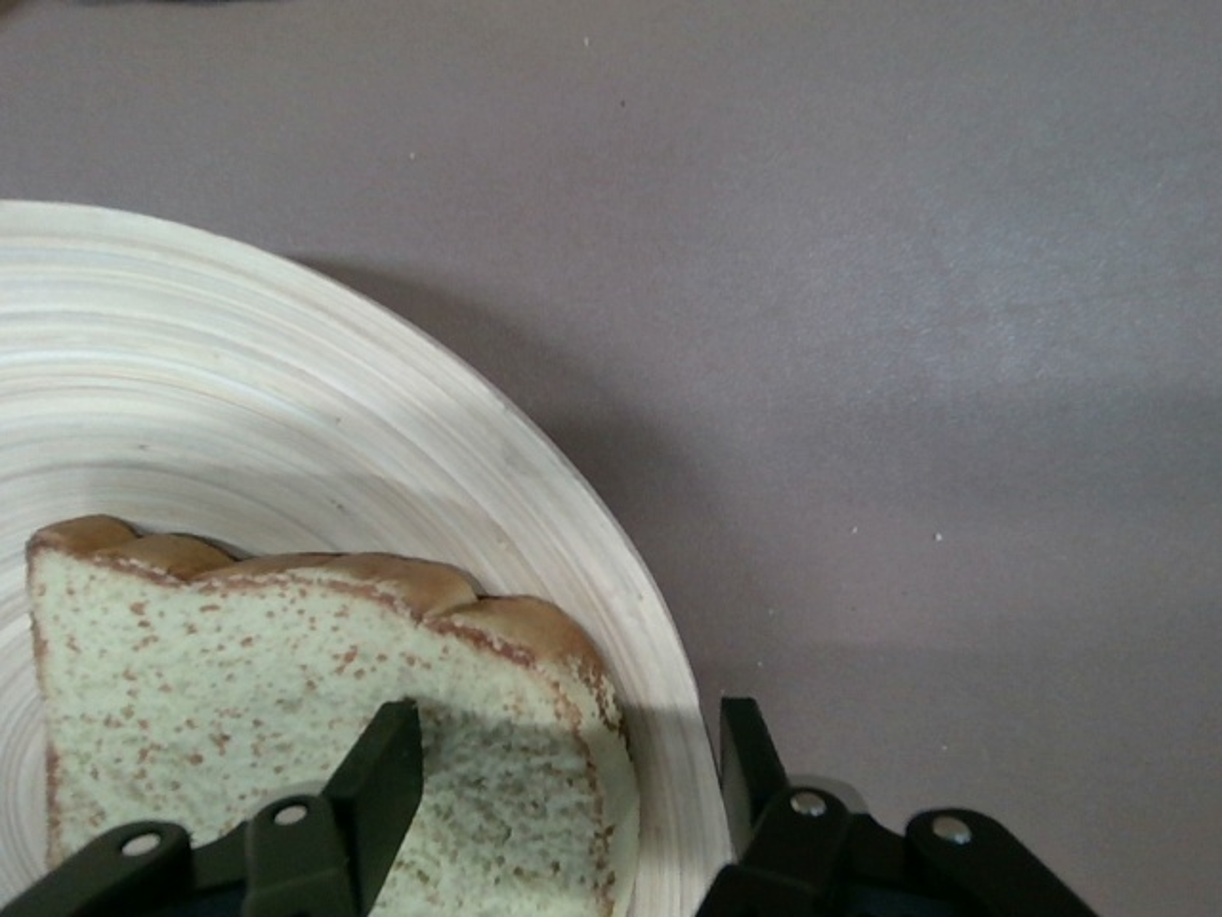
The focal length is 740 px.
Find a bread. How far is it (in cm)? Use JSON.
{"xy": [210, 679], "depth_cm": 15.9}
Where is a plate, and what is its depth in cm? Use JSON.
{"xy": [201, 386], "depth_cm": 16.2}
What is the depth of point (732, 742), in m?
0.137
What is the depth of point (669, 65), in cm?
17.9
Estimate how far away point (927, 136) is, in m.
0.178
